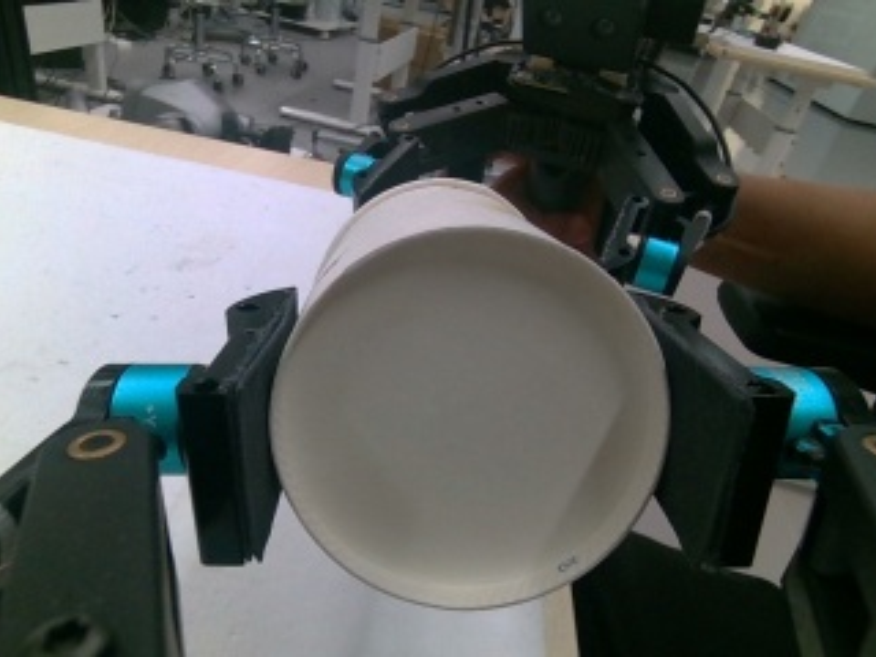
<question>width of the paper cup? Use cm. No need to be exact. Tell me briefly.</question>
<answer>Looks like 6 centimeters.</answer>
